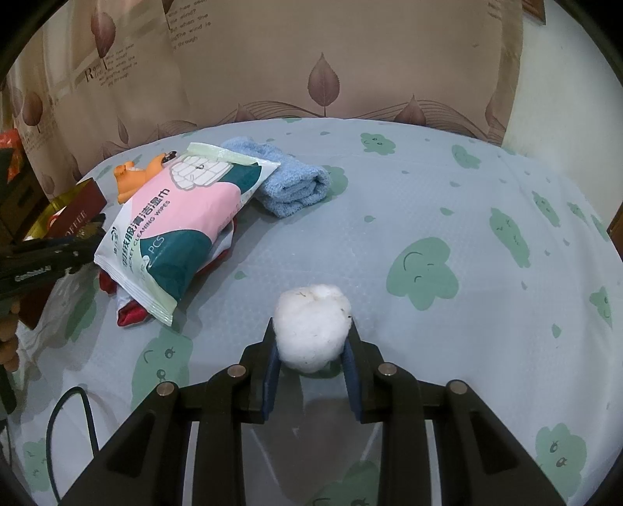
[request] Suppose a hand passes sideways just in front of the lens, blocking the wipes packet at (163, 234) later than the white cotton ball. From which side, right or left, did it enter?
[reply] Right
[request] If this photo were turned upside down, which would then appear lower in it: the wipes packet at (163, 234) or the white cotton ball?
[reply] The wipes packet
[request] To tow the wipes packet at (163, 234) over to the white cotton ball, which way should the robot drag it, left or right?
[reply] Right
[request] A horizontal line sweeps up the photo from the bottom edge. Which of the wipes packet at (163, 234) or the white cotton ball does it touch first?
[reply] The white cotton ball
